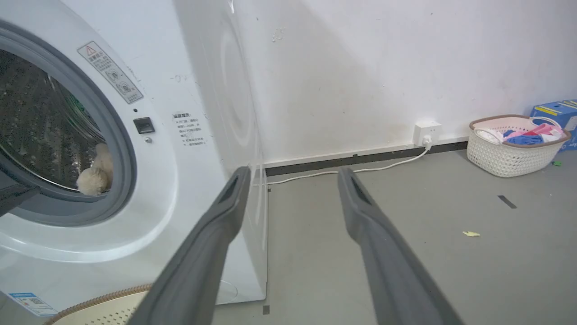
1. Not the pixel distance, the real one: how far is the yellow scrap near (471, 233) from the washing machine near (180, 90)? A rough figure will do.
approx. 83 cm
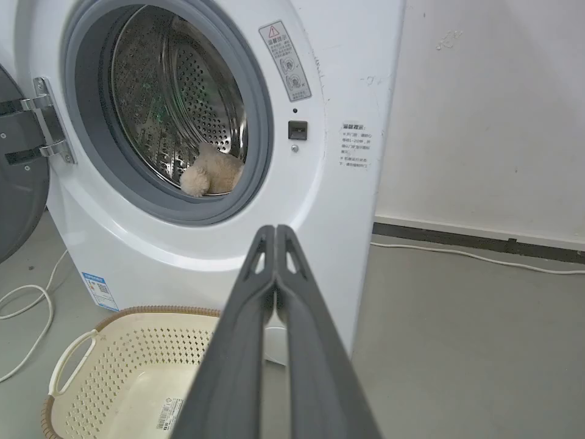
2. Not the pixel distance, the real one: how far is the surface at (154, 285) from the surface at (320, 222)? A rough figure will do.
approx. 39 cm
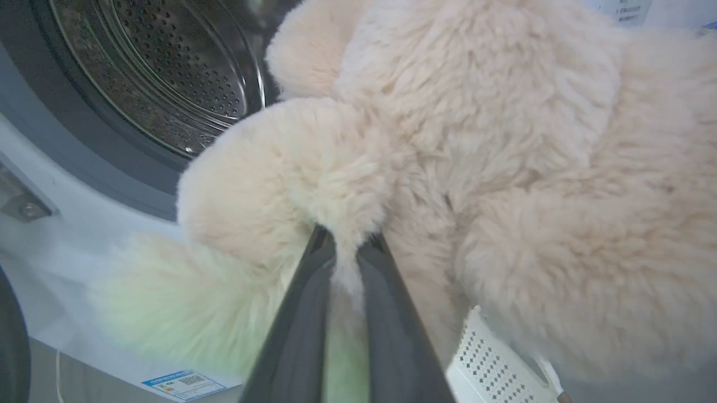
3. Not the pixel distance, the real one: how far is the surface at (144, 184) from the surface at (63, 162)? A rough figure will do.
approx. 5 cm
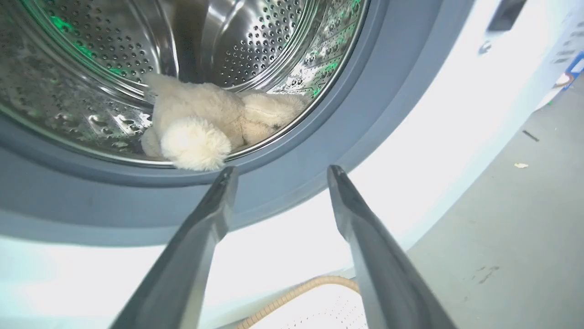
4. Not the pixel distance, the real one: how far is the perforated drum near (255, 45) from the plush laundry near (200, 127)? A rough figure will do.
approx. 32 cm
